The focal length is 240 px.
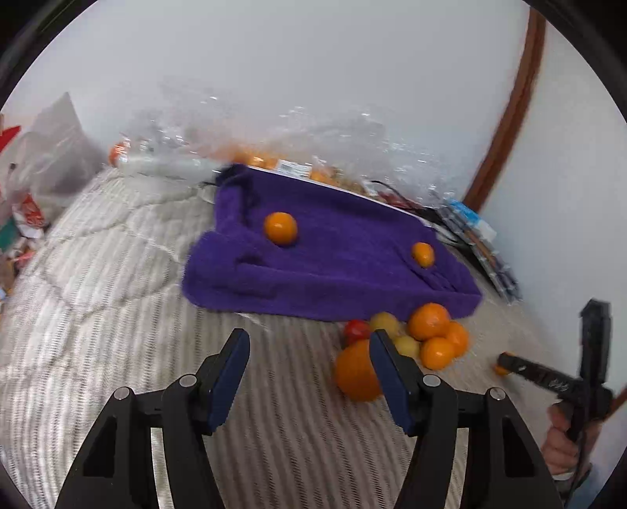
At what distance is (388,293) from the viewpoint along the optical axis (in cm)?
20.0

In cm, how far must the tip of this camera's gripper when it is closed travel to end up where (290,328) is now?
5.3

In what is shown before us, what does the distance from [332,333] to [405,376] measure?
0.115 meters

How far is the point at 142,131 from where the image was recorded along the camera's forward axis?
0.778 feet

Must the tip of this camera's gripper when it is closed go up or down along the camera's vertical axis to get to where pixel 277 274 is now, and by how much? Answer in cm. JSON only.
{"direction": "up", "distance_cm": 3.3}

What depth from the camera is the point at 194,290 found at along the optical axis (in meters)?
0.147

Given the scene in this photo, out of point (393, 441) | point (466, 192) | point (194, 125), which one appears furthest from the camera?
point (466, 192)

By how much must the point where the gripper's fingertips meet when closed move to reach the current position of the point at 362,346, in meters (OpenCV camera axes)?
(0.033, 0.012, 0.014)

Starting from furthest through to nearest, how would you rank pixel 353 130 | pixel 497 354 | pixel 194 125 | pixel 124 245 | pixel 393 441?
pixel 353 130
pixel 194 125
pixel 497 354
pixel 124 245
pixel 393 441

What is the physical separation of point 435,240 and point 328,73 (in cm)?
38.5

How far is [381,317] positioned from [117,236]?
0.849 ft

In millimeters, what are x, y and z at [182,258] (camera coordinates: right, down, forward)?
(-113, -12, 193)

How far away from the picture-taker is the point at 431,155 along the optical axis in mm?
542

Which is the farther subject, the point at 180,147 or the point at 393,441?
the point at 180,147

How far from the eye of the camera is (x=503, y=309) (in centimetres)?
36.9

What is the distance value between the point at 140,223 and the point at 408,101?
587mm

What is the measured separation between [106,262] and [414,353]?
0.278 m

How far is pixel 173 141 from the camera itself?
257 millimetres

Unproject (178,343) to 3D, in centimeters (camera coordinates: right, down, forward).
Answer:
(-8.6, 4.7, 13.5)

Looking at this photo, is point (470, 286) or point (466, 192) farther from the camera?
point (466, 192)

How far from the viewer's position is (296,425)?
4.85 inches

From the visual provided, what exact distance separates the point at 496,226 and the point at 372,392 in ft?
2.530

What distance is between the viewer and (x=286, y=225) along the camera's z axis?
232 mm

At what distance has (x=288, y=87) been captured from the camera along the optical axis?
0.362 meters

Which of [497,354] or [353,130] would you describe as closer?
[497,354]

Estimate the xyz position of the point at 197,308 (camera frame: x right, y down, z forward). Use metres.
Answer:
(-0.082, 0.027, 0.161)

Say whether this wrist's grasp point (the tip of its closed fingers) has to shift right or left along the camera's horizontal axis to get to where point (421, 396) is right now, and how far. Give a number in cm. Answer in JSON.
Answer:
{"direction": "right", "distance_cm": 3.9}
